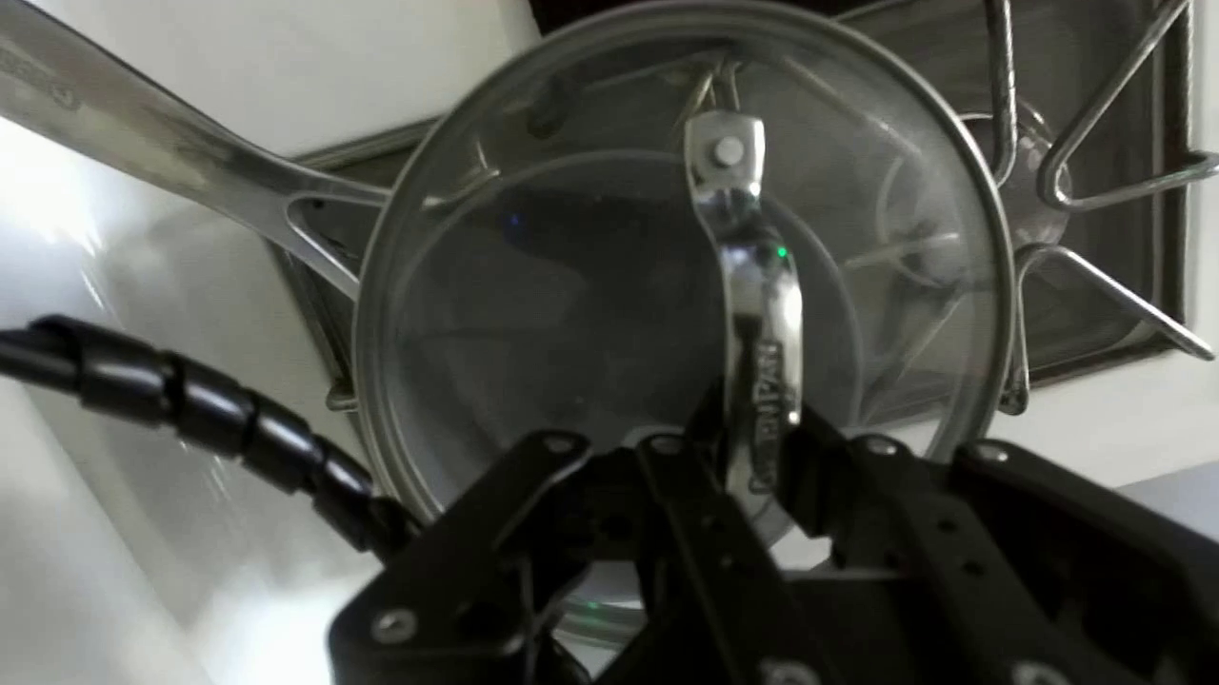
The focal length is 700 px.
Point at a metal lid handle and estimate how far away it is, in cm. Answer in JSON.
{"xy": [753, 286], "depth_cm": 13.9}
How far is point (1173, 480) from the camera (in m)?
0.412
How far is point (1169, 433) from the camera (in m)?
0.403
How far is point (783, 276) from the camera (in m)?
0.139
